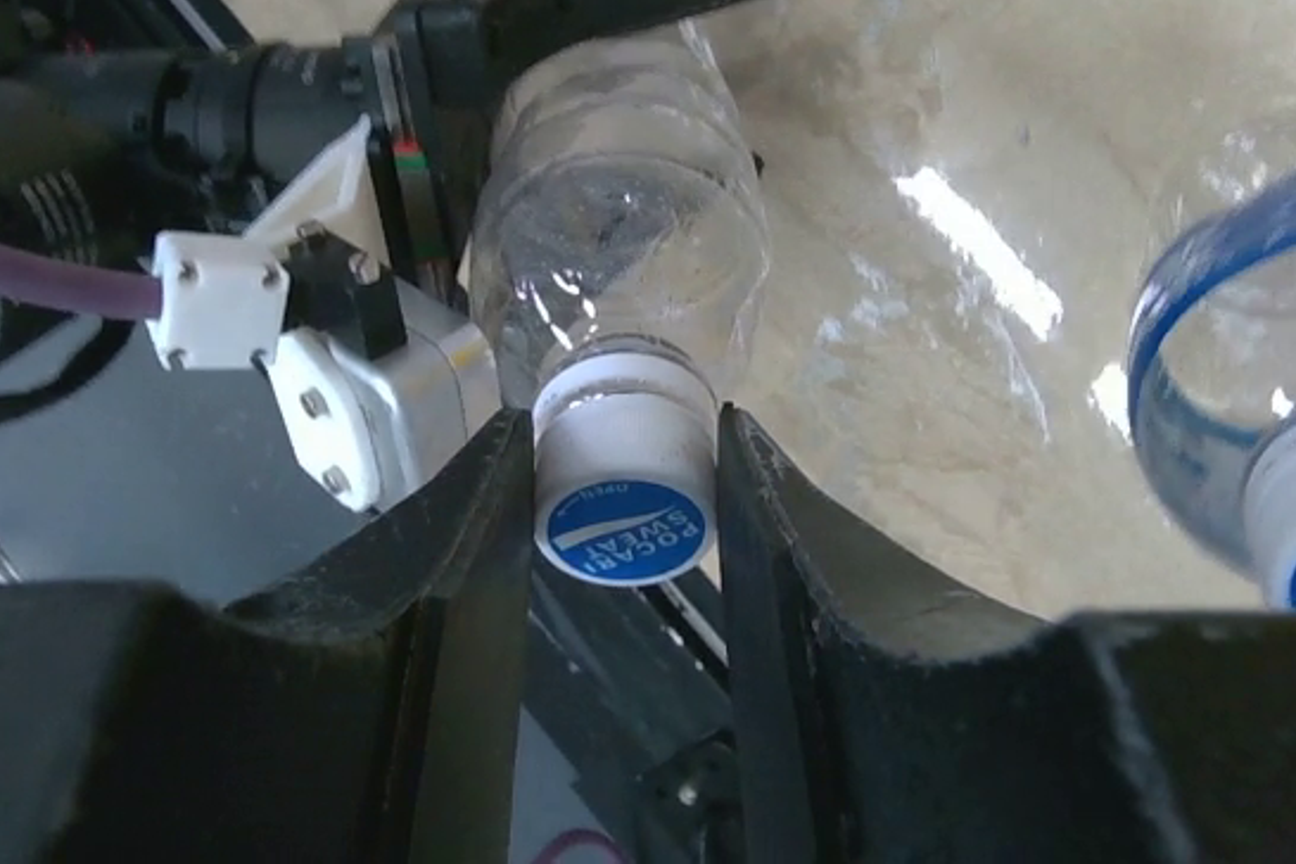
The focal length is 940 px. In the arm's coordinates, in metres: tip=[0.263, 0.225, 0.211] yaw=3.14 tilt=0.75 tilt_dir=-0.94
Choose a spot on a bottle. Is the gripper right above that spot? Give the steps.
Bottle: at (620, 264)
Going straight down, the gripper lands at: (717, 354)
Offset right in the image ≈ -0.014 m
Offset up in the image ≈ 0.019 m
Image right, in the arm's axes = (cos(yaw), sin(yaw)) = (cos(3.14), sin(3.14)) = (-1.000, 0.002)
Image up, in the arm's axes = (-sin(yaw), cos(yaw)) = (-0.002, -1.000)
Move = offset right × image right + offset up × image up = -0.014 × (-1.000, 0.002) + 0.019 × (-0.002, -1.000) = (0.014, -0.019) m
Goal = tip + move = (0.263, 0.225) + (0.014, -0.019) = (0.277, 0.206) m
Length of the move = √(0.014² + (-0.019)²) = 0.024 m
Lined up (within 0.02 m)? 0.024 ≥ 0.02, so no
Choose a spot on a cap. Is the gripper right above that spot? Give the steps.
Cap: at (625, 423)
Going straight down, the gripper lands at: (717, 354)
Offset right in the image ≈ 0.007 m (measured parallel to the ground, though from here the point appears left of the landing spot)
Offset up in the image ≈ 0.006 m (measured parallel to the ground, though from here the point appears below the landing spot)
Image right, in the arm's axes = (cos(yaw), sin(yaw)) = (cos(3.14), sin(3.14)) = (-1.000, 0.002)
Image up, in the arm's axes = (-sin(yaw), cos(yaw)) = (-0.002, -1.000)
Move = offset right × image right + offset up × image up = 0.007 × (-1.000, 0.002) + 0.006 × (-0.002, -1.000) = (-0.007, -0.006) m
Goal = tip + move = (0.263, 0.225) + (-0.007, -0.006) = (0.256, 0.219) m
Length of the move = √((-0.007)² + (-0.006)²) = 0.009 m
Lined up (within 0.02 m)? 0.009 < 0.02, so yes
